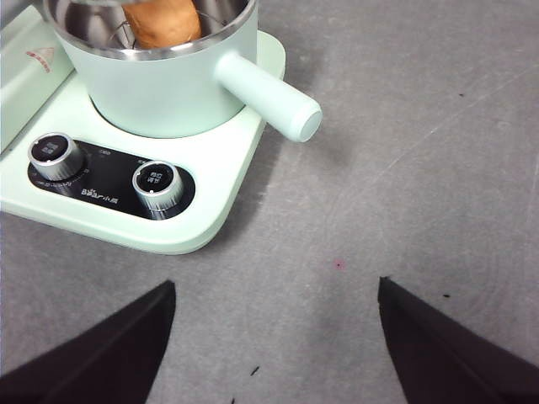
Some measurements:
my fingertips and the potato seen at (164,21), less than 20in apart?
Yes.

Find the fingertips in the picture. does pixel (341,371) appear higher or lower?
Lower.

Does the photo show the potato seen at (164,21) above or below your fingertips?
Above.

